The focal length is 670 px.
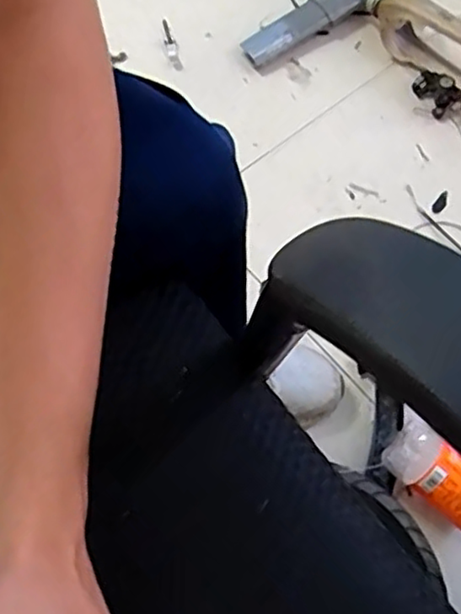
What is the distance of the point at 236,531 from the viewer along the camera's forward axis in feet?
1.145

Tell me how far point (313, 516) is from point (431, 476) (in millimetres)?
415

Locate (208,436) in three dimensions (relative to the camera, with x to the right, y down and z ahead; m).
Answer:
(-0.011, 0.069, 0.366)

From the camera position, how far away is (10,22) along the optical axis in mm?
290

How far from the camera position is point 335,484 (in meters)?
0.369

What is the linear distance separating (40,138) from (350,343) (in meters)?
0.167

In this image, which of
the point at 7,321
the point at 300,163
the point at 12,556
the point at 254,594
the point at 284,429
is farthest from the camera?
the point at 300,163

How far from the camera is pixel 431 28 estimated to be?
38.97 inches

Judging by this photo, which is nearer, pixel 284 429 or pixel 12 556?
pixel 12 556

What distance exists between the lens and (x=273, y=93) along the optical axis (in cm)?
101.4

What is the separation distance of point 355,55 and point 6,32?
0.860 meters

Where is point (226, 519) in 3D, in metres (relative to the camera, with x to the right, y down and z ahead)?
(-0.002, 0.108, 0.351)

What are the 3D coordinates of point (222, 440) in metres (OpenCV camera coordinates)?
(-0.004, 0.071, 0.366)

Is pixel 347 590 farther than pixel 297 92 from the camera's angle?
No

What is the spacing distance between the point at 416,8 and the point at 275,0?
248 millimetres

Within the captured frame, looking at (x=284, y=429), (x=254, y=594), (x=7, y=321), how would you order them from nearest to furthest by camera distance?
(x=7, y=321)
(x=254, y=594)
(x=284, y=429)

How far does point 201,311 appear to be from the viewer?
0.404 metres

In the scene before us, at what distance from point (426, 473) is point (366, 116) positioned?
21.86 inches

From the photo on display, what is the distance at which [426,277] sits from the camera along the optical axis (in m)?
0.203

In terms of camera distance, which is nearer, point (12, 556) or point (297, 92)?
point (12, 556)

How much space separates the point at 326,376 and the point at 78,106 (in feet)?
1.880

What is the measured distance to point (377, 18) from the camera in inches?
40.28

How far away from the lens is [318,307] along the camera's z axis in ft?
0.681
